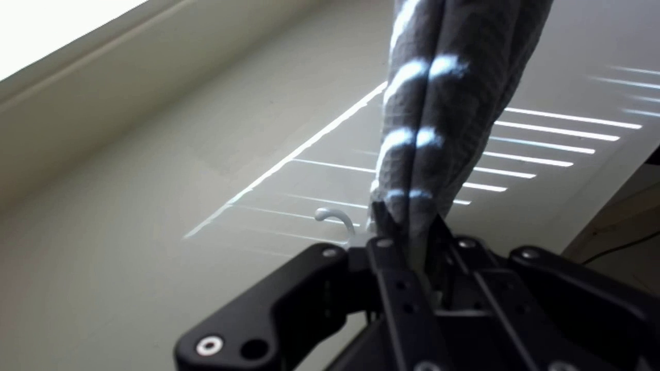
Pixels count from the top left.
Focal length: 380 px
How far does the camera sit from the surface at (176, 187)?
The surface at (176, 187) sits about 12.6in away.

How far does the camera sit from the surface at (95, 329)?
The surface at (95, 329) sits about 11.0in away.

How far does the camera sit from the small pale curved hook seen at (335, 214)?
The small pale curved hook seen at (335, 214) sits about 12.2in away.

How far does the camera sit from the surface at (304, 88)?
The surface at (304, 88) sits about 14.0in away.

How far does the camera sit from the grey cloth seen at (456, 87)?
The grey cloth seen at (456, 87) sits about 5.0in away.

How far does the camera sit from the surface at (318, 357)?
The surface at (318, 357) sits about 10.2in away.

